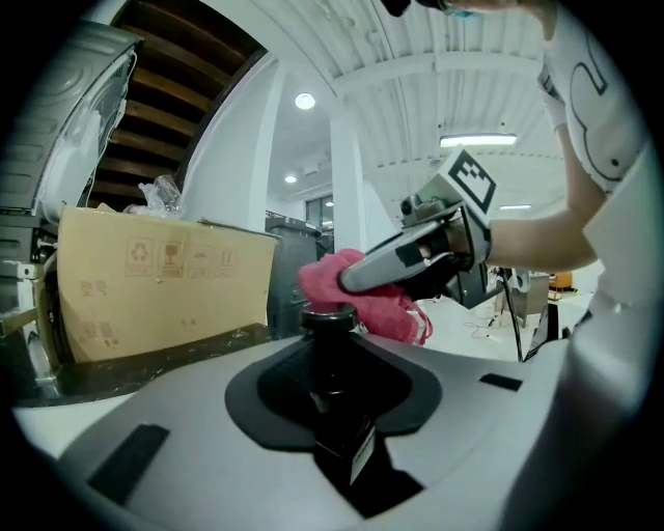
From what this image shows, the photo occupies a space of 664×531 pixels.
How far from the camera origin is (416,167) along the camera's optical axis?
2456 millimetres

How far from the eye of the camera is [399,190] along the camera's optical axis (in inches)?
140.30

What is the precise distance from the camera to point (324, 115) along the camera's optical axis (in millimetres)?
1689

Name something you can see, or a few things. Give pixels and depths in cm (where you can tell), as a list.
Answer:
- cloth (368, 297): 15.4 cm
- black soap dispenser (334, 385)

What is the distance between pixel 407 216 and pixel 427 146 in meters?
2.995

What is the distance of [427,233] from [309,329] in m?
0.122

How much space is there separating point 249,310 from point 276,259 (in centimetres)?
52.9

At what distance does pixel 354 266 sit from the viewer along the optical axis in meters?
0.141

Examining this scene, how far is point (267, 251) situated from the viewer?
440mm

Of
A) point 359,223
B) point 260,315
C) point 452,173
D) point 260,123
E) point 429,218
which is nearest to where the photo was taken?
point 452,173

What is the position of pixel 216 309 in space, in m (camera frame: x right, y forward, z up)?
(-0.267, 0.314, -0.115)

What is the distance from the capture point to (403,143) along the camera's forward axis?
2014 mm

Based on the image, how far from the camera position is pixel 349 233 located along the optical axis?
1.292 metres

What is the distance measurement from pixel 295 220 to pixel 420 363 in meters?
1.009

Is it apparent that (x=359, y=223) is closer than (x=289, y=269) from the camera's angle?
No

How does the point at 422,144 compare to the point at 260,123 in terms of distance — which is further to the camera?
the point at 422,144

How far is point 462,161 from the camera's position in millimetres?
103

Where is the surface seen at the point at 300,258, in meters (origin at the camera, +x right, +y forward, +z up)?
(-0.200, 1.069, 0.016)
